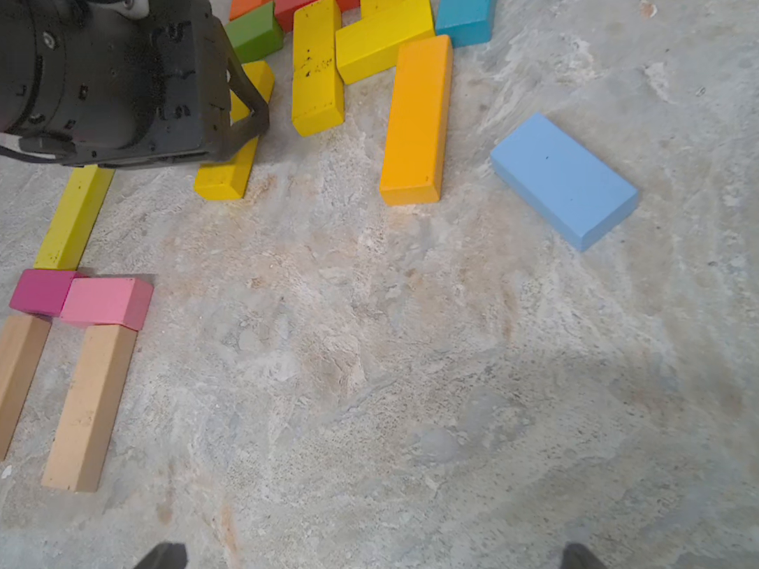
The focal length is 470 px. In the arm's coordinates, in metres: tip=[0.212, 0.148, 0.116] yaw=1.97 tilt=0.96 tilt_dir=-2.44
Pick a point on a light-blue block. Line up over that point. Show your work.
Light-blue block: at (579, 195)
Where the gripper would land: (477, 545)
Error right in the picture ≈ 0.058 m
Error up in the picture ≈ 0.125 m
Picture right, in the arm's axes = (cos(yaw), sin(yaw)) = (cos(1.97), sin(1.97)) = (-0.389, 0.921)
Picture up, in the arm's axes = (-sin(yaw), cos(yaw)) = (-0.921, -0.389)
Move = error right × picture right + error up × picture up = 0.058 × (-0.389, 0.921) + 0.125 × (-0.921, -0.389) = (-0.138, 0.005) m
Target = tip + move = (0.212, 0.148) + (-0.138, 0.005) = (0.074, 0.153) m
Length of the move = √((-0.138)² + 0.005²) = 0.138 m
Lined up to begin with (within 0.02 m)? 0.138 ≥ 0.02, so no
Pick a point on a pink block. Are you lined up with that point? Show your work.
Pink block: at (104, 300)
Where the gripper would land: (477, 545)
Error right in the picture ≈ -0.222 m
Error up in the picture ≈ 0.127 m
Picture right, in the arm's axes = (cos(yaw), sin(yaw)) = (cos(1.97), sin(1.97)) = (-0.389, 0.921)
Picture up, in the arm's axes = (-sin(yaw), cos(yaw)) = (-0.921, -0.389)
Move = error right × picture right + error up × picture up = -0.222 × (-0.389, 0.921) + 0.127 × (-0.921, -0.389) = (-0.031, -0.254) m
Target = tip + move = (0.212, 0.148) + (-0.031, -0.254) = (0.181, -0.106) m
Length of the move = √((-0.031)² + (-0.254)²) = 0.256 m
Lined up (within 0.02 m)? 0.256 ≥ 0.02, so no
